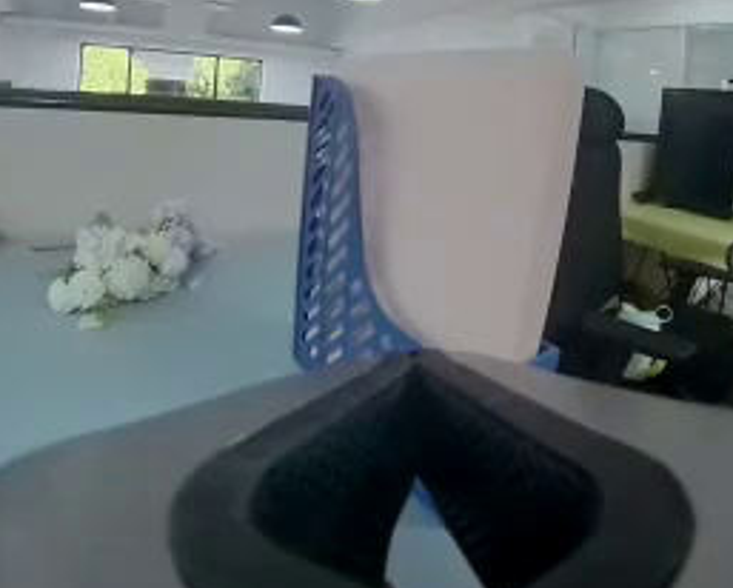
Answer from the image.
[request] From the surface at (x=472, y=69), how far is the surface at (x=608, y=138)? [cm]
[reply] About 109.0 cm, straight-line.
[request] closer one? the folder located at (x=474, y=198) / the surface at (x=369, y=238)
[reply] the folder located at (x=474, y=198)
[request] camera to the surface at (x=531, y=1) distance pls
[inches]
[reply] 124.9 in from the camera.
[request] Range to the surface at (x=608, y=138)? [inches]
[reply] 43.1 in or so.
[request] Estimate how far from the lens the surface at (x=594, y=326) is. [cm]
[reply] 85.9 cm.
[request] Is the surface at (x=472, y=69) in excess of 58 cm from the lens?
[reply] No.
